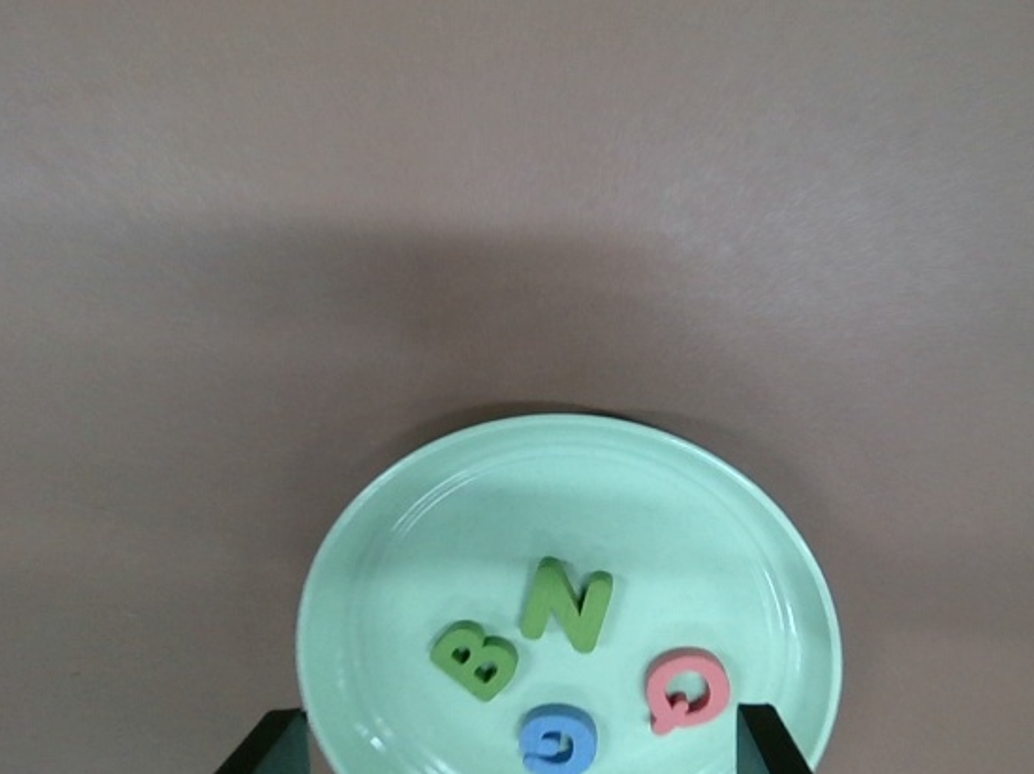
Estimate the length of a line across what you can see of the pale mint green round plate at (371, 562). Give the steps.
True size ≈ 19.7 cm
Opposite edges: (297, 656), (841, 656)
Size in pixels = 841 − 297 = 544 px
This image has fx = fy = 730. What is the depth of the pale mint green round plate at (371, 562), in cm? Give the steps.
Depth = focal length × true size ÷ size in pixels = 730 × 19.7 ÷ 544 = 26.4 cm
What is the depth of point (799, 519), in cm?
27.1
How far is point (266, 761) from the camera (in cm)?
12.8
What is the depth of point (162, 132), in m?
0.249
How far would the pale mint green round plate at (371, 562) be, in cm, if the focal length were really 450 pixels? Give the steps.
Depth = focal length × true size ÷ size in pixels = 450 × 19.7 ÷ 544 = 16.3 cm
